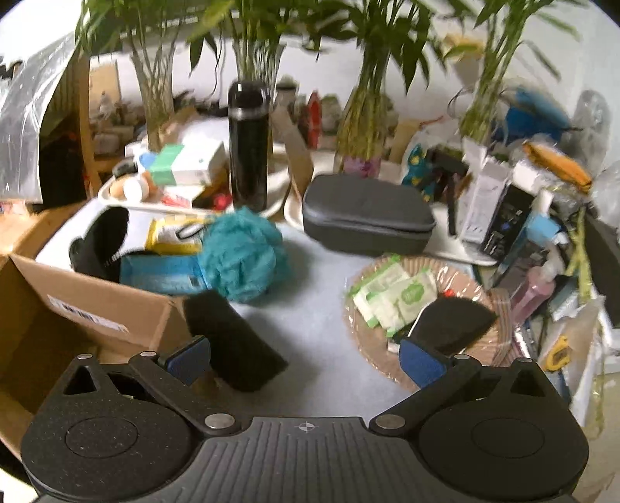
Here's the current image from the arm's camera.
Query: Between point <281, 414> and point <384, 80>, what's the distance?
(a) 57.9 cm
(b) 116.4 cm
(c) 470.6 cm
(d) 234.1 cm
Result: a
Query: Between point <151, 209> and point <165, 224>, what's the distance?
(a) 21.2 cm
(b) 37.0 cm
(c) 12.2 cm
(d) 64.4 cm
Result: c
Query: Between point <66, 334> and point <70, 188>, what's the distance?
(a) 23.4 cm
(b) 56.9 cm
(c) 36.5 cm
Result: b
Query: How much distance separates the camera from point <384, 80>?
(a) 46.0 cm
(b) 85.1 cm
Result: a
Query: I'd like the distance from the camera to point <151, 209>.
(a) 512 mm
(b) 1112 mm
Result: a
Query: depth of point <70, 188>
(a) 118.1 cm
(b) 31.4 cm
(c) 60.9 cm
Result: c
